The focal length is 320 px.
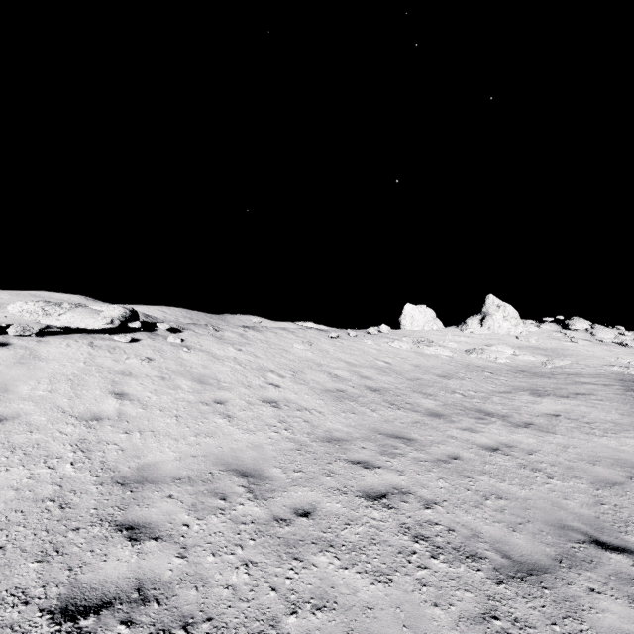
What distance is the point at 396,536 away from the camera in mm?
4645

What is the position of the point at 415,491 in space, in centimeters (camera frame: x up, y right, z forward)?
(-319, 180, 579)

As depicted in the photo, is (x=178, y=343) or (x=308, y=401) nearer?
(x=308, y=401)

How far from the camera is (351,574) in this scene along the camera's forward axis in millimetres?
3936

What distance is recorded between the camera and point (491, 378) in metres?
14.0

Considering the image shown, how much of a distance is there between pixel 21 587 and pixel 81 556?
534 mm

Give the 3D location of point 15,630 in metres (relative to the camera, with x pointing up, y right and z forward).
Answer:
(-2.85, -2.74, 2.88)

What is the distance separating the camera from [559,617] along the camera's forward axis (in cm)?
356

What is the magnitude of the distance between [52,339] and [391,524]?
10.7m

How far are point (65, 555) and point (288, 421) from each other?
493cm

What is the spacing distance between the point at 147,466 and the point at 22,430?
2417 mm

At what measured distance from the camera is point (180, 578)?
362 centimetres

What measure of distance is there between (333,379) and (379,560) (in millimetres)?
7485

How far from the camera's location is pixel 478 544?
4.64 metres

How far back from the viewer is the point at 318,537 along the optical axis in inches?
176

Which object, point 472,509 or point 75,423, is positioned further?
point 75,423

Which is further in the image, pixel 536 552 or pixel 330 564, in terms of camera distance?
pixel 536 552

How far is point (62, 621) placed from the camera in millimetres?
3006

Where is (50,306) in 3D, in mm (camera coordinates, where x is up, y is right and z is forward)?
(354, -9086, 10789)

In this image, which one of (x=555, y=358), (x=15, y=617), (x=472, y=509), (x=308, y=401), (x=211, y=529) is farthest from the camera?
(x=555, y=358)

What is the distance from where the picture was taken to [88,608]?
315 cm

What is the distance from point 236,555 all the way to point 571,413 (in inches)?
449

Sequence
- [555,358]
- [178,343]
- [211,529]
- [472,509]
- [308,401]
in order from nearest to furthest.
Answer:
[211,529] < [472,509] < [308,401] < [178,343] < [555,358]
